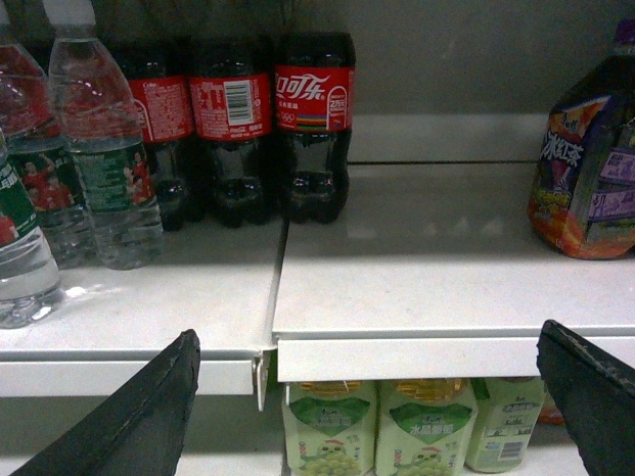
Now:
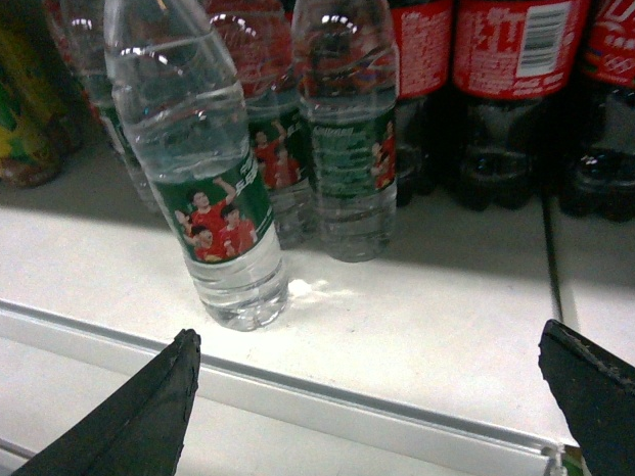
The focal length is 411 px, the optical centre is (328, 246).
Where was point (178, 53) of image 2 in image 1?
out of view
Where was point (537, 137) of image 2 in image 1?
[259, 168]
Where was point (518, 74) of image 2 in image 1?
[230, 123]
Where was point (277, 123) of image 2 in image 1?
[44, 155]
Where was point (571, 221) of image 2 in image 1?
[297, 227]
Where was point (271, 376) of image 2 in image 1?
[38, 355]
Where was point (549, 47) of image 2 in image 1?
[245, 106]
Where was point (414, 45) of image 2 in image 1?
[157, 104]
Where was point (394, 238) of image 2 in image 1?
[164, 250]
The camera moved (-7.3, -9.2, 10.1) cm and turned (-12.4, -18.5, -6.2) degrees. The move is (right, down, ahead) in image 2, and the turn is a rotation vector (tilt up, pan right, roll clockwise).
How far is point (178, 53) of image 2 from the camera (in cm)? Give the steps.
In image 1: out of view, so can't triangulate
Depth ~ 17.4 cm
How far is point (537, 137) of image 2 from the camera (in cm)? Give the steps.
In image 1: (259, 168)
Lens distortion: small
Without the rotation = (259, 168) rotated by (12.4, 18.5, 6.2) degrees = (408, 69)
Disparity in x = 408 - 537 = -129 px
Pixels from centre = 408 - 328 = 80 px
Depth = (focal length * move right - pixels from centre * move ahead) / disparity = (411 * (-7.3) - 80 * 10.1) / (-129) = (-3000.3 - 808) / (-129) = -3808.3 / (-129) = 29.5 cm
